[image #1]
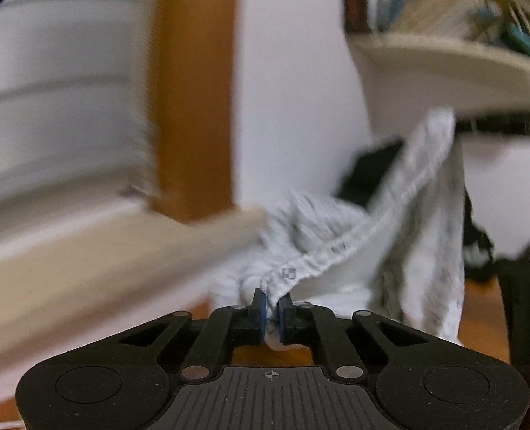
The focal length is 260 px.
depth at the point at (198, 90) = 229 mm
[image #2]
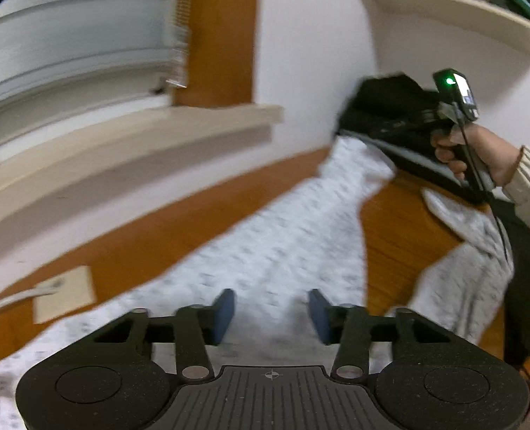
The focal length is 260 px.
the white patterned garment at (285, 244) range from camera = 250 mm
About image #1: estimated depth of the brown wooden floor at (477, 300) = 326 mm
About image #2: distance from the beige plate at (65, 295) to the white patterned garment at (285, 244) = 218 mm
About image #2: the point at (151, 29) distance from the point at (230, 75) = 133 mm
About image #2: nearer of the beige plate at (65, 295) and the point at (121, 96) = the beige plate at (65, 295)
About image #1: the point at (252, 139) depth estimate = 344 mm
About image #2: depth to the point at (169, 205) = 319 mm
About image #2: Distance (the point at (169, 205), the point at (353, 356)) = 300 mm
